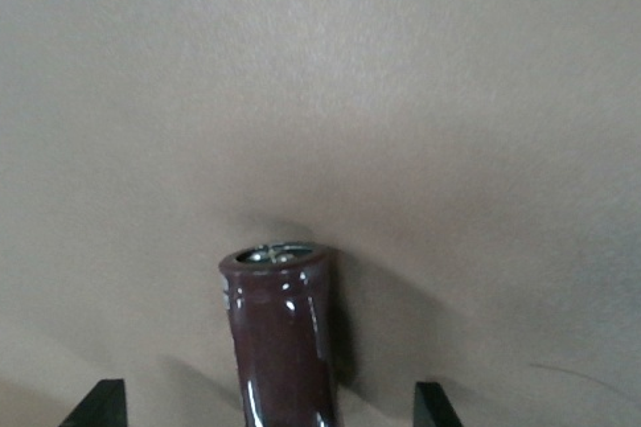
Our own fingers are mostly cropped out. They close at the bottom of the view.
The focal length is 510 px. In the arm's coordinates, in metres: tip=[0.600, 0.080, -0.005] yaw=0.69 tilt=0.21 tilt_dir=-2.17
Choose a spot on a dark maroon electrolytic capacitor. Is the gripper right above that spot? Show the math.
Dark maroon electrolytic capacitor: pixel (286, 358)
Spot straight below the gripper: (269, 412)
Gap right in the picture: about 0.013 m
Gap up in the picture: about 0.032 m
Picture right, in the arm's axes = (cos(yaw), sin(yaw)) = (cos(0.69), sin(0.69)) = (0.771, 0.637)
Picture up, in the arm's axes = (-sin(yaw), cos(yaw)) = (-0.637, 0.771)
Move = gap right * picture right + gap up * picture up = 0.013 * (0.771, 0.637) + 0.032 * (-0.637, 0.771) = (-0.010, 0.033) m
New position = tip + move = (0.600, 0.080) + (-0.010, 0.033) = (0.590, 0.113) m
Distance to move = sqrt((-0.010)^2 + 0.033^2) = 0.034 m
Lined up (within 0.02 m)? 0.034 >= 0.02, so no
